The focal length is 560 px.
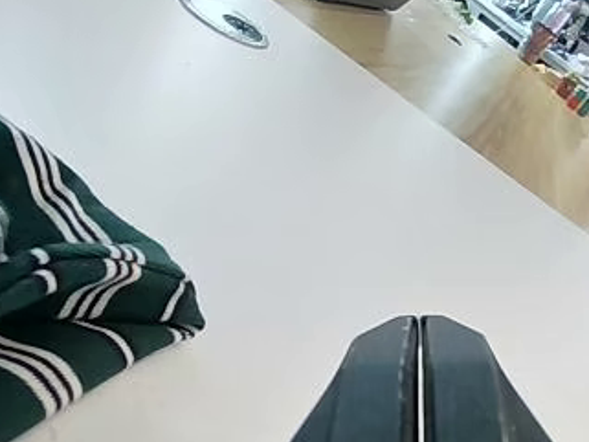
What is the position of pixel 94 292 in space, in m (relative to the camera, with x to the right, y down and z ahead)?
(-0.050, 0.019, 0.155)

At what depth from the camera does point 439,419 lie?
0.062m

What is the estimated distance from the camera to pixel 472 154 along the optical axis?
50.4cm

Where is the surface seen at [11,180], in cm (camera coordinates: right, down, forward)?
(-8.1, -1.0, 18.7)

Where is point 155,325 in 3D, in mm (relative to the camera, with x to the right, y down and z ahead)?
(-41, 31, 174)

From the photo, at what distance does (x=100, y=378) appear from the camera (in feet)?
0.496

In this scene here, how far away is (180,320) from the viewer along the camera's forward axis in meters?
0.177

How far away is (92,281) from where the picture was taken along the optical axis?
15.3cm

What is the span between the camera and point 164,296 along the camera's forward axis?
6.75 inches

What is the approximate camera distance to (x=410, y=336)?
0.082m

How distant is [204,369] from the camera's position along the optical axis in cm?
17.3

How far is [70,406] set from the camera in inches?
5.64
